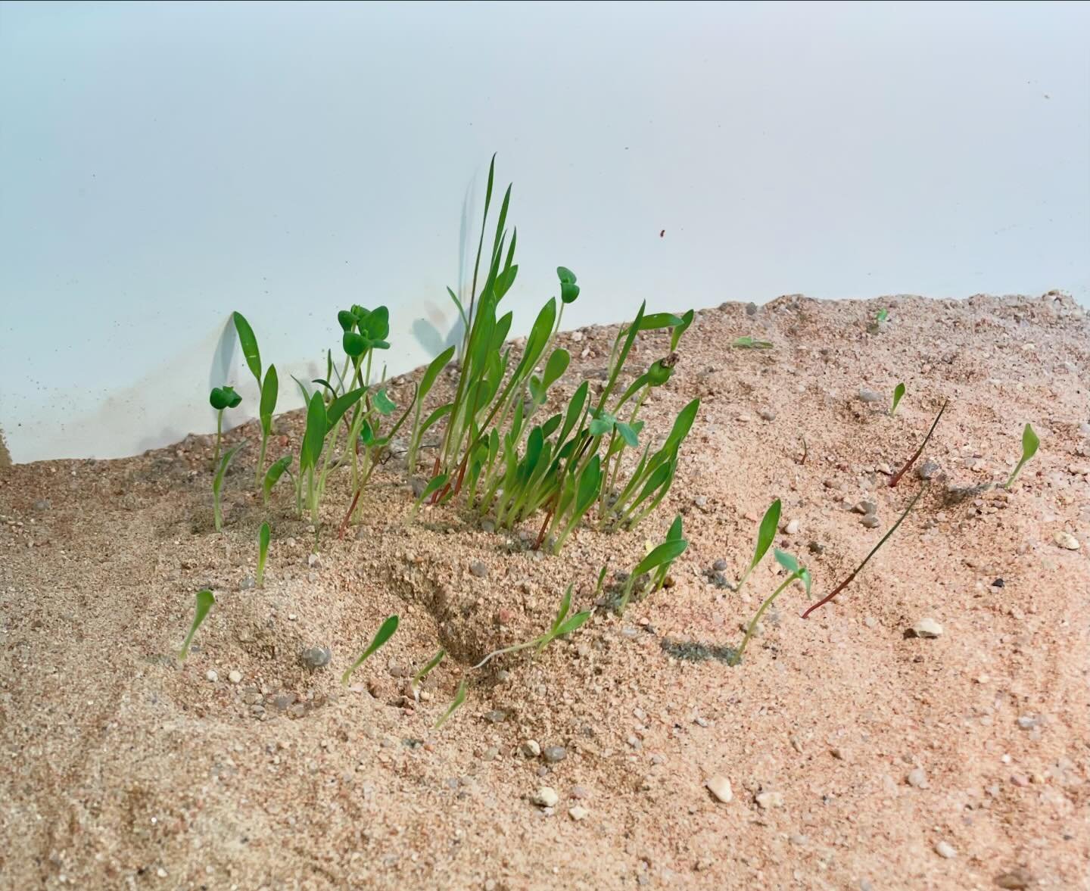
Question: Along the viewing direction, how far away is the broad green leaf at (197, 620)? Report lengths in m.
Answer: The camera depth at the broad green leaf at (197, 620) is 0.354 m.

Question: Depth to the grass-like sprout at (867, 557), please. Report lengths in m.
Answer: The range from the camera to the grass-like sprout at (867, 557) is 0.398 m.

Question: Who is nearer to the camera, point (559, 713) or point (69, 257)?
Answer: The nearer to the camera, of point (559, 713) and point (69, 257), is point (559, 713).

